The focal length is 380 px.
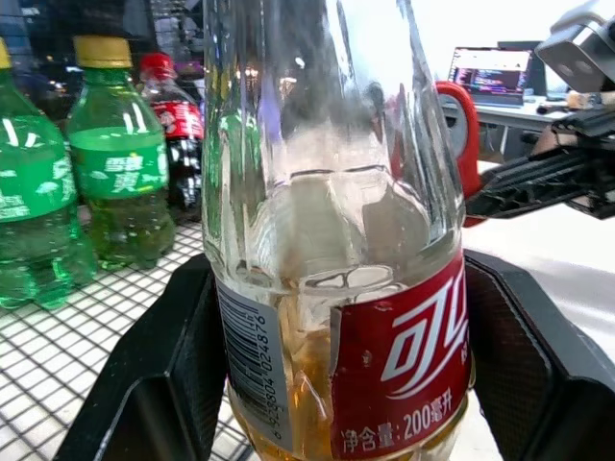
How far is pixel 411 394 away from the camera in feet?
0.21

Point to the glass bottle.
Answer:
[327,287]

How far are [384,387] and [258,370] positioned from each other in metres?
0.02

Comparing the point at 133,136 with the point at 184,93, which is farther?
the point at 184,93

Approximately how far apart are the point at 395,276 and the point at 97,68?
0.26 metres

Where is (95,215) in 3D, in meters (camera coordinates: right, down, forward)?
(-0.157, -0.012, 0.276)

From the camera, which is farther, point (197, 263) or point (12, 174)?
point (12, 174)

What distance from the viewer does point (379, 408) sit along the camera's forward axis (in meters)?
0.06

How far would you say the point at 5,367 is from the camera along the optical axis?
0.668 feet

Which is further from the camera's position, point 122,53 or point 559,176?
point 122,53

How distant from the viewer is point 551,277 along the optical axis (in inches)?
10.72

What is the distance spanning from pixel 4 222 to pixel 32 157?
42mm

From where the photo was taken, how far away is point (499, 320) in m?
0.07

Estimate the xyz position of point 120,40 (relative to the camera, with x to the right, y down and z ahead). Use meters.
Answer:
(-0.122, -0.123, 0.243)

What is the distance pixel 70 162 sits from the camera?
260 mm

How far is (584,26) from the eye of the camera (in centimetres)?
17.1

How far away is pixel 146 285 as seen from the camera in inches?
10.93

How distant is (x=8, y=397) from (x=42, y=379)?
0.049 feet
